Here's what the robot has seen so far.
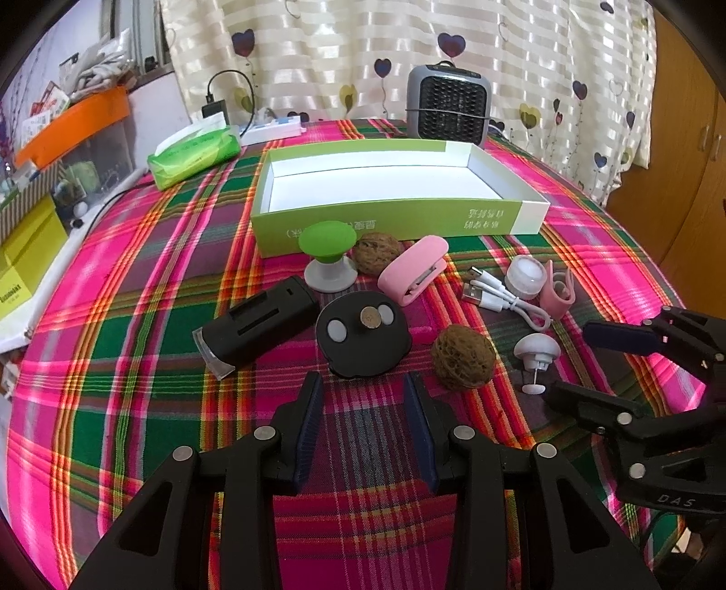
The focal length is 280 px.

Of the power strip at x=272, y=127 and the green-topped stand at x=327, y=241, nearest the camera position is the green-topped stand.
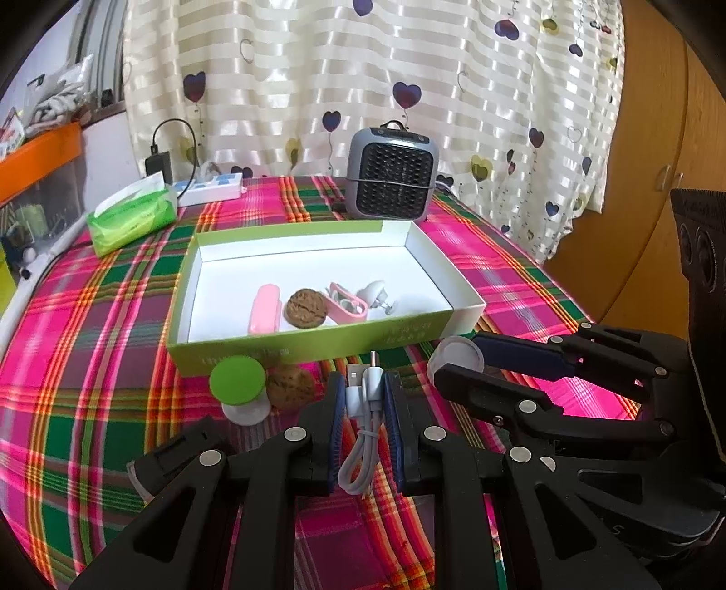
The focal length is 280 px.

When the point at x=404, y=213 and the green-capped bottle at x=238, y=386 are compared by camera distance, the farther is the point at x=404, y=213.
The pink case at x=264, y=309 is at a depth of 19.1 cm.
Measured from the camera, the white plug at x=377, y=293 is 22.6 cm away.
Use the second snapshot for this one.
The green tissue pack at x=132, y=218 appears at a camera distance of 26.2 cm.
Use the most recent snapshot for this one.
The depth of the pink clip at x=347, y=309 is 22.4 cm.
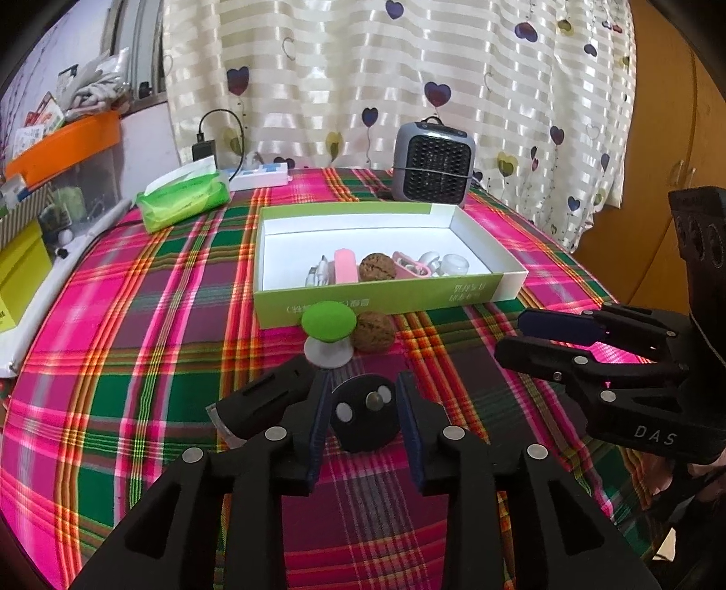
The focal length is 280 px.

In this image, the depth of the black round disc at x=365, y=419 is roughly 13.4 cm.
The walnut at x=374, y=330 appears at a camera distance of 17.8 cm.
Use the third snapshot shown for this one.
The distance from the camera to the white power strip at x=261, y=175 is 41.1 cm.
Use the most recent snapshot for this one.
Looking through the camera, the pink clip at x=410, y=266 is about 24.8 cm away.
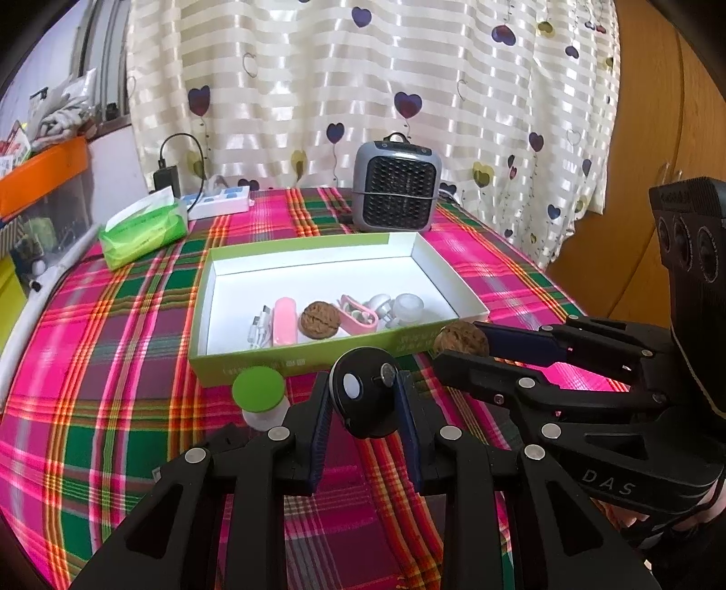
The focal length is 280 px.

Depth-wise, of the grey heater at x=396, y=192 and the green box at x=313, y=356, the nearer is the green box.
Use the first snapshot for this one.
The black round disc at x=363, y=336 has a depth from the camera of 12.7 cm.
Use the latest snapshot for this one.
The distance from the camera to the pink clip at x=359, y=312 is 23.8 cm.
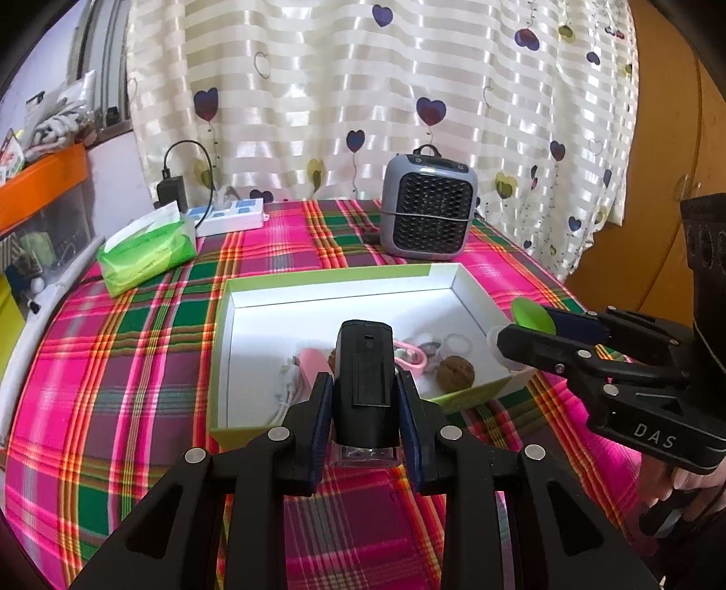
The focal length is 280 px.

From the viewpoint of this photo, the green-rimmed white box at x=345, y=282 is 26.6 cm away.
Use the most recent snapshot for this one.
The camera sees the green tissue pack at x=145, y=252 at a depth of 26.2 cm.
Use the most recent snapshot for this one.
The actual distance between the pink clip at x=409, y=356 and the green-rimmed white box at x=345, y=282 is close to 9.9 cm.
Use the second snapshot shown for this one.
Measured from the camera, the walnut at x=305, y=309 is 20.0 cm away.
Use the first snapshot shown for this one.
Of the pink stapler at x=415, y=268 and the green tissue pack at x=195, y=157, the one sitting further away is the green tissue pack.
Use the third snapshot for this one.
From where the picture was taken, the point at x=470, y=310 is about 23.3 cm away.
